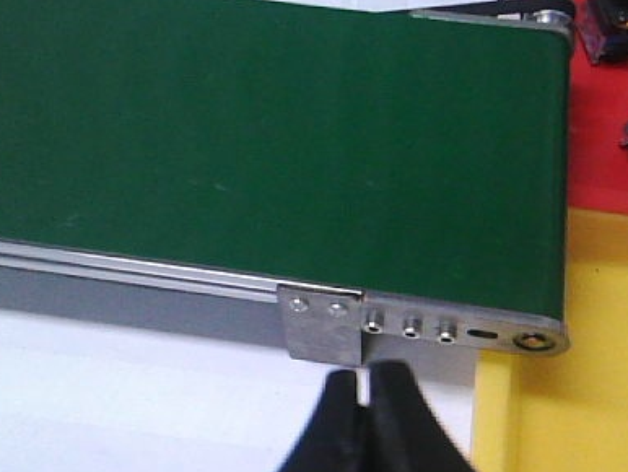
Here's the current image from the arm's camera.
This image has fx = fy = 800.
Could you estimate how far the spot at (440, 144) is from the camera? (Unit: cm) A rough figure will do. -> 35 cm.
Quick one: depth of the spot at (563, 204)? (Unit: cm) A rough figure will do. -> 33 cm.
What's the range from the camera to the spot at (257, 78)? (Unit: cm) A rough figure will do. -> 37 cm.
